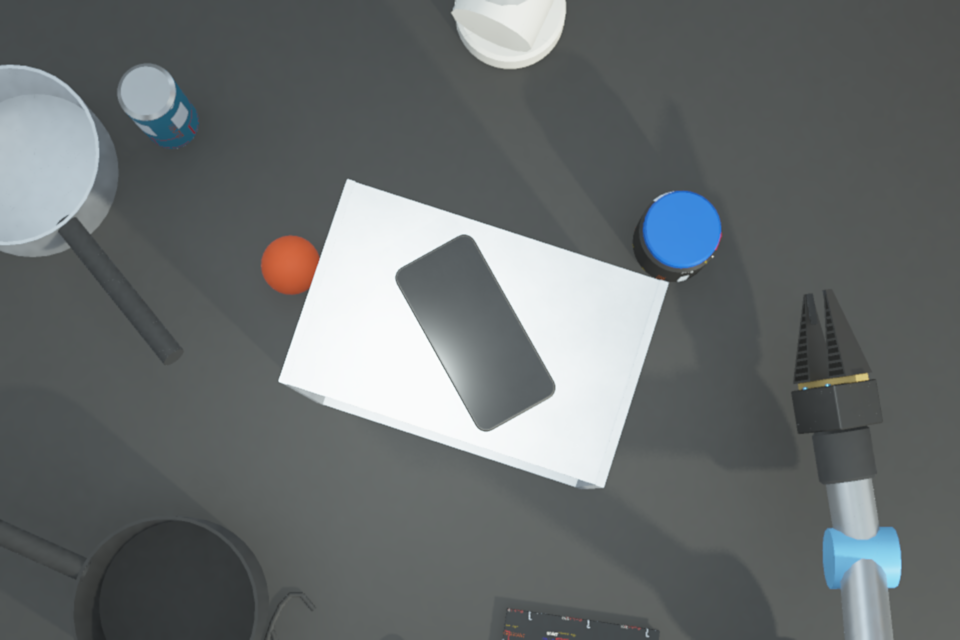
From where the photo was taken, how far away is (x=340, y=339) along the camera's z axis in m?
1.33

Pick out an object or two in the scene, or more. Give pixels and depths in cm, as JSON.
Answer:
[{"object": "can", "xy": [158, 106], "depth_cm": 152.5}, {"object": "phone", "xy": [475, 333], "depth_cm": 132.3}]

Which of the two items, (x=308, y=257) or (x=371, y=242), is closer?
(x=371, y=242)

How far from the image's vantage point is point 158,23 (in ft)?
5.48

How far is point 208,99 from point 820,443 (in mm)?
679

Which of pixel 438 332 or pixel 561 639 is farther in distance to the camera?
pixel 561 639

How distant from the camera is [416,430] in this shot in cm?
162.1

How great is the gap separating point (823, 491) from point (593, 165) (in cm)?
38.7

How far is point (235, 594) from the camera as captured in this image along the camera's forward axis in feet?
5.27

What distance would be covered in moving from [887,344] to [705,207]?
0.24 metres

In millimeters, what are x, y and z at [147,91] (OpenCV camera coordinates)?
(-302, -208, 1526)

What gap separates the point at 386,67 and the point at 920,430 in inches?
24.84

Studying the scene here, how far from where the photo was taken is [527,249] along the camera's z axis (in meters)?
1.34

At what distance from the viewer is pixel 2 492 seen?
5.322 ft

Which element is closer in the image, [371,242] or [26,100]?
[371,242]

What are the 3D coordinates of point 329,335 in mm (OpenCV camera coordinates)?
(-119, 12, 1331)

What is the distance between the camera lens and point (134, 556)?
1611 millimetres

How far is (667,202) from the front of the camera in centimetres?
155.2
